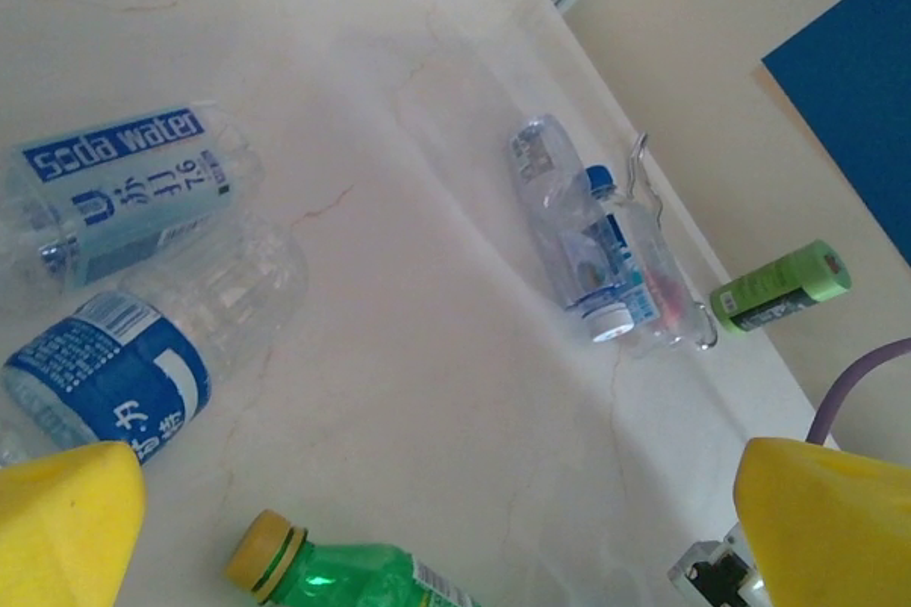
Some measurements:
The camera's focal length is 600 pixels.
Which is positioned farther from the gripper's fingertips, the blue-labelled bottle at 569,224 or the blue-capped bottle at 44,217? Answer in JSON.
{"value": "blue-labelled bottle"}

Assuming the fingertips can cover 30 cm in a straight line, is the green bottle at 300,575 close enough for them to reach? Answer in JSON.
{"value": true}

